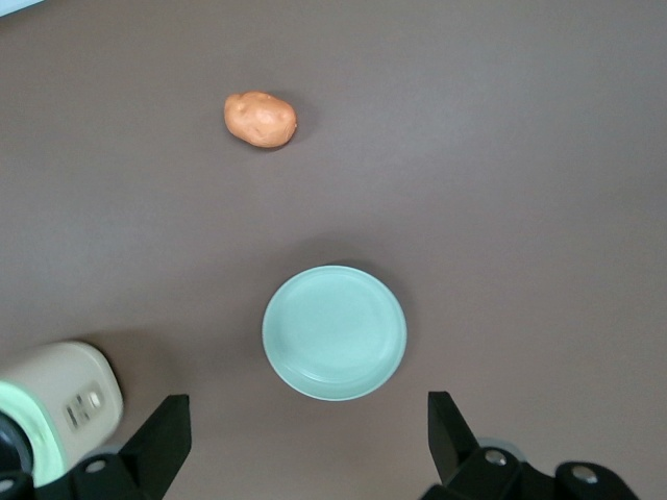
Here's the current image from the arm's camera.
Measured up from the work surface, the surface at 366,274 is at 2.0 cm.
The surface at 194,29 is 0.0 cm above the work surface.
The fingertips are 41.6 cm off the work surface.
